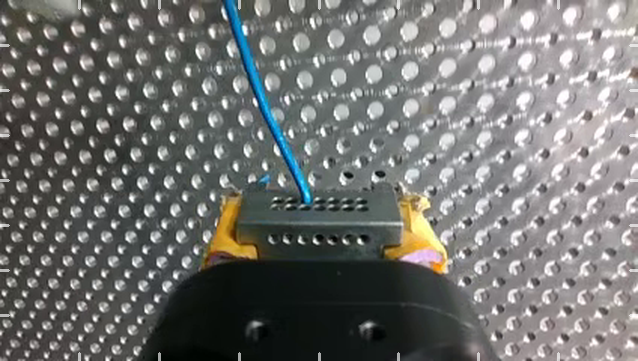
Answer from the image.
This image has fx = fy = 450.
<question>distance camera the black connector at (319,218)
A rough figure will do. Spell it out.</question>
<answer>one hundred twenty-four millimetres</answer>
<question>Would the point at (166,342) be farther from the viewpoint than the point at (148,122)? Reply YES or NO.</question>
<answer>NO</answer>
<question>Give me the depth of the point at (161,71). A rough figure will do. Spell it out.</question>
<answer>two hundred eighty-two millimetres</answer>
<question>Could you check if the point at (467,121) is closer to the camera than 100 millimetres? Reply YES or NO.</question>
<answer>NO</answer>
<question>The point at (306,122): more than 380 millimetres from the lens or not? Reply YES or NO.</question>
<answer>NO</answer>
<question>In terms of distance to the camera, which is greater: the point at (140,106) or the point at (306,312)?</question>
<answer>the point at (140,106)</answer>
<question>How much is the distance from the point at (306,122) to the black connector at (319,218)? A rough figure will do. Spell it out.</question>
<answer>one hundred fifty-seven millimetres</answer>
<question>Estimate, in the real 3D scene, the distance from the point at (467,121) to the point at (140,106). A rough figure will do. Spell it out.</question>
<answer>two hundred three millimetres</answer>
